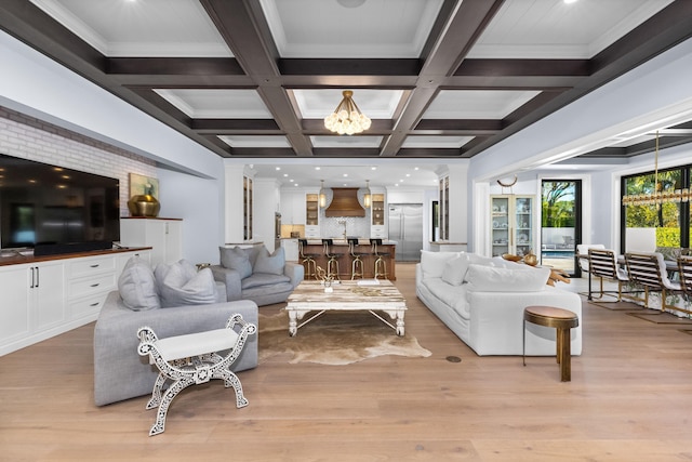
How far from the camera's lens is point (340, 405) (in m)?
2.27

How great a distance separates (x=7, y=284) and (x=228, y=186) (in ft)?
13.5

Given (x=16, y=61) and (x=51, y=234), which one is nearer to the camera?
(x=16, y=61)

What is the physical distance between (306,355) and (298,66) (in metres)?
2.83

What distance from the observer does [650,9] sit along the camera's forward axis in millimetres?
2436

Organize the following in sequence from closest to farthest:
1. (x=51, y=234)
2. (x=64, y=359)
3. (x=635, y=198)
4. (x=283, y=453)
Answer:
(x=283, y=453), (x=64, y=359), (x=51, y=234), (x=635, y=198)

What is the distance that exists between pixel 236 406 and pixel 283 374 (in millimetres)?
519

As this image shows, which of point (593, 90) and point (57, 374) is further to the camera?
point (593, 90)

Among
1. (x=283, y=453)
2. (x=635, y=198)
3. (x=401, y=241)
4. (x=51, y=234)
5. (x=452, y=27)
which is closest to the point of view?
(x=283, y=453)

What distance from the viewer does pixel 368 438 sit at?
192cm

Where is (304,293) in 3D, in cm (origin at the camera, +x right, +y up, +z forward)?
(-50, -76, 383)

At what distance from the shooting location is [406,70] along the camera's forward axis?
312cm

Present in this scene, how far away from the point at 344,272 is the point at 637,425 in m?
5.76

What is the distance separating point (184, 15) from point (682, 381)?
506cm

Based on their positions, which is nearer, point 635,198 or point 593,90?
point 593,90

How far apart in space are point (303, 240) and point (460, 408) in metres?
5.52

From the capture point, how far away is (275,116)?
429 cm

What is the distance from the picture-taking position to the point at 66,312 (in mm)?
3848

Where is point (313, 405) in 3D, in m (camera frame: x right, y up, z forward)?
(-0.24, -1.24, 2.27)

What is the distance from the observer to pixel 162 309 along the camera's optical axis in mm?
2457

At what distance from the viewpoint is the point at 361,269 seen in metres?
7.46

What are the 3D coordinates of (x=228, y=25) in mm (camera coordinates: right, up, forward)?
(-864, 1513, 2340)

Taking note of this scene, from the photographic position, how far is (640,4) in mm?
2420
